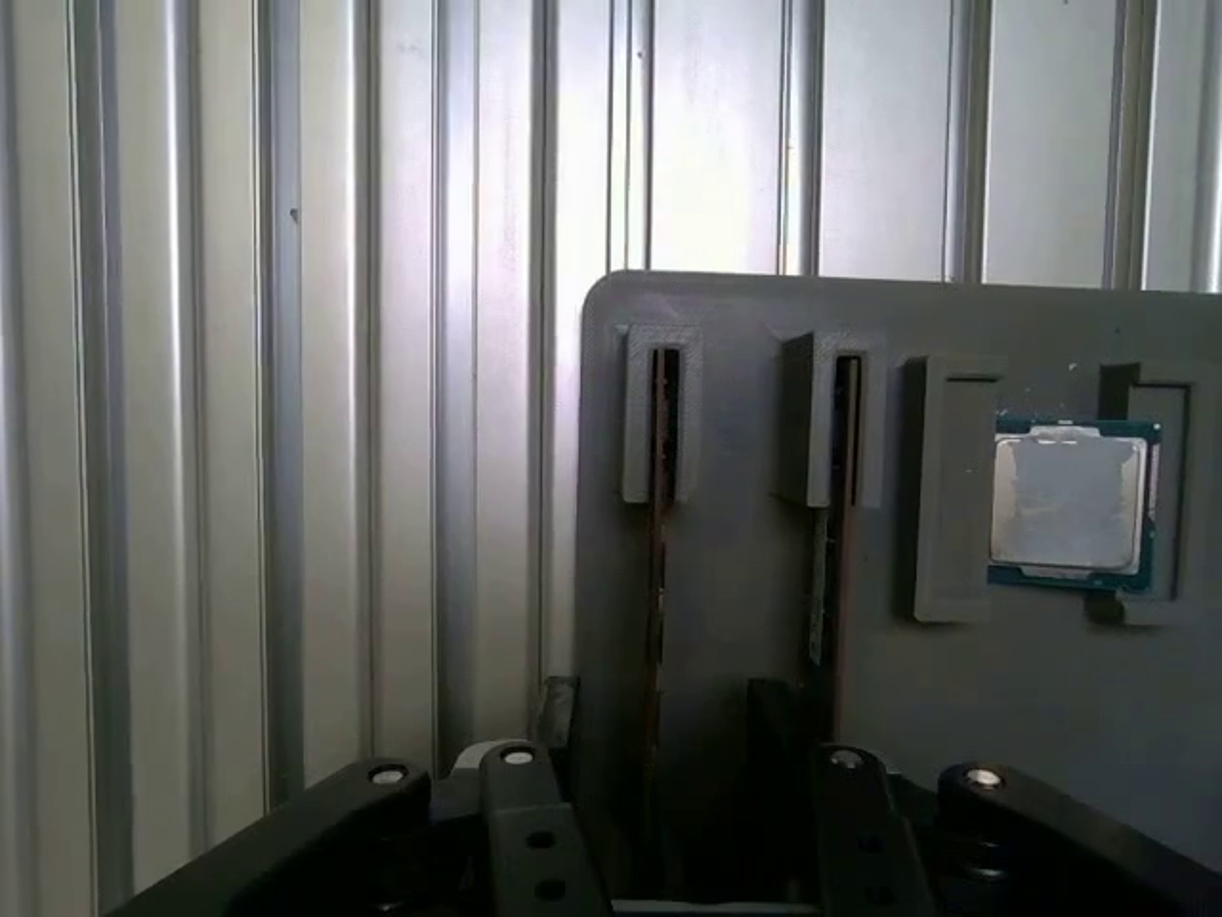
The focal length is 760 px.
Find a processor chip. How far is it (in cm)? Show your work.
Position in the image: (1072, 478)
Opposite edges: (1068, 587), (1078, 421)
Size in pixels = sqrt((1078 - 1068)^2 + (587 - 421)^2) = 166 px
True size ≈ 3.7 cm
Distance from the camera = focal length * true size / size in pixels = 760 * 3.7 / 166 = 16.9 cm
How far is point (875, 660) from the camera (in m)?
0.173
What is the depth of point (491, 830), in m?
0.090
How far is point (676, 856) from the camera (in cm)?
17.2
